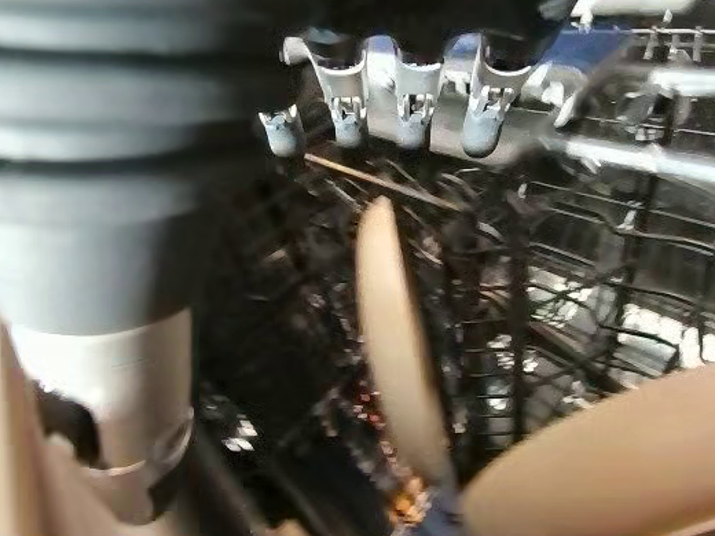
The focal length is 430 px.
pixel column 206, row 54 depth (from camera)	59mm
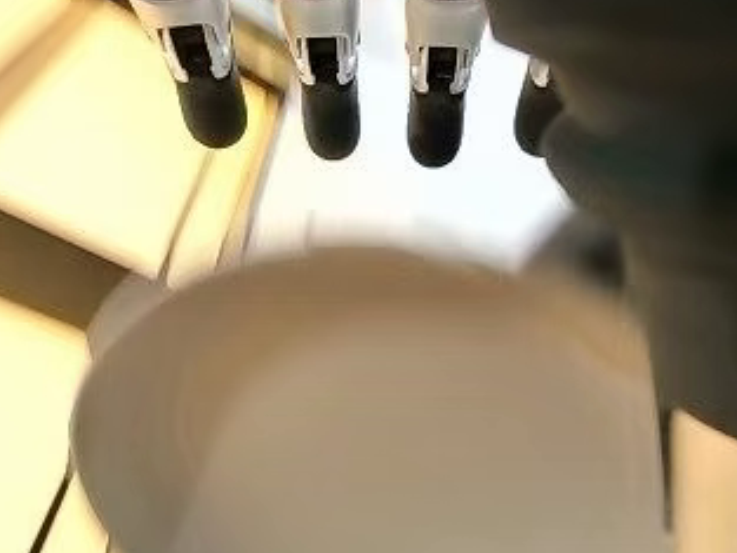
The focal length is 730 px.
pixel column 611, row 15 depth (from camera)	57mm
